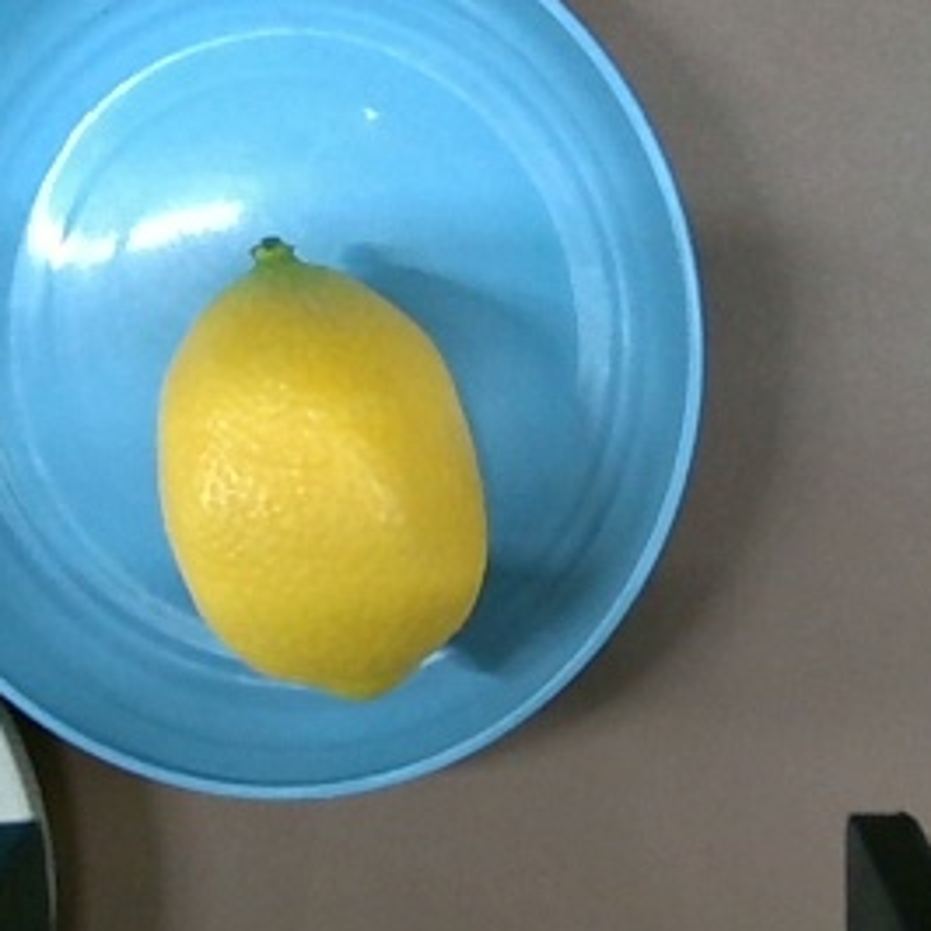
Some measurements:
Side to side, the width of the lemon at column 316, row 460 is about 8 centimetres.
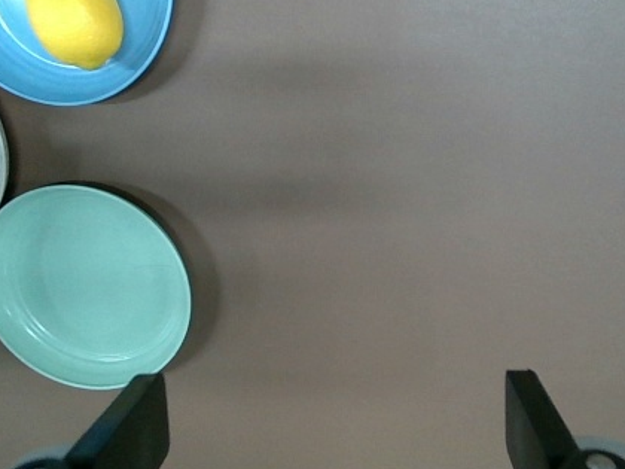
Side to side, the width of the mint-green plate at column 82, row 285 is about 20 centimetres.
